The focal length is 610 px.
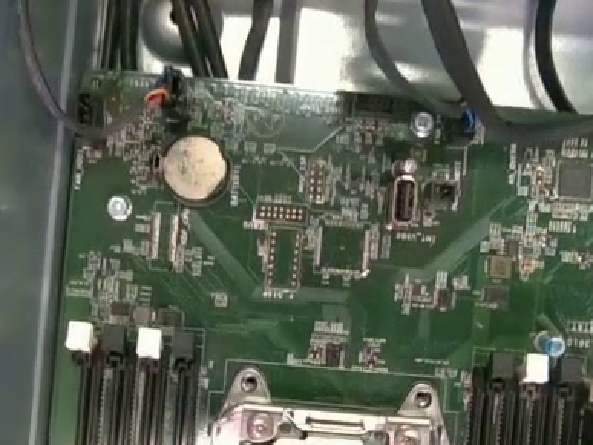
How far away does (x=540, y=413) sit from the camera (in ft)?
0.616

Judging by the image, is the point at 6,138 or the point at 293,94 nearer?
the point at 6,138

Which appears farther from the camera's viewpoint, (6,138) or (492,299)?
(492,299)

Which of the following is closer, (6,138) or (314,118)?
(6,138)

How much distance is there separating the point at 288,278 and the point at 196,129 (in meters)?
0.057

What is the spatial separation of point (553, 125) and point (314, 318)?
0.318ft

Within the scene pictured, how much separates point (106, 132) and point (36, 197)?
2.8cm

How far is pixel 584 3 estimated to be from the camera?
0.218 m

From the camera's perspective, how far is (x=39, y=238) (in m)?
0.185

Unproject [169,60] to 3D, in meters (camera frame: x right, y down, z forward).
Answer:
(-0.045, -0.056, 0.219)

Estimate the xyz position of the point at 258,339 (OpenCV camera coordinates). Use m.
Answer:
(-0.012, 0.038, 0.194)

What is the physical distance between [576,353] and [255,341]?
106 mm

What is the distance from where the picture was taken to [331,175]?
199 millimetres

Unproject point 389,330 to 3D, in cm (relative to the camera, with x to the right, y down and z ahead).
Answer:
(3.0, 3.5, 19.5)

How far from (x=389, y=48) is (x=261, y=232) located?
0.262 feet

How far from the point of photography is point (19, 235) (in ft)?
0.565

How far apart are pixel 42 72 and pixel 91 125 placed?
29mm

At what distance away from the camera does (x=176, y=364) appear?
0.185 m

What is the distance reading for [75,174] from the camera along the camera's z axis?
0.199m

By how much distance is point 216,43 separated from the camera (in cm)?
21.4

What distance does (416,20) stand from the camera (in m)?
0.217
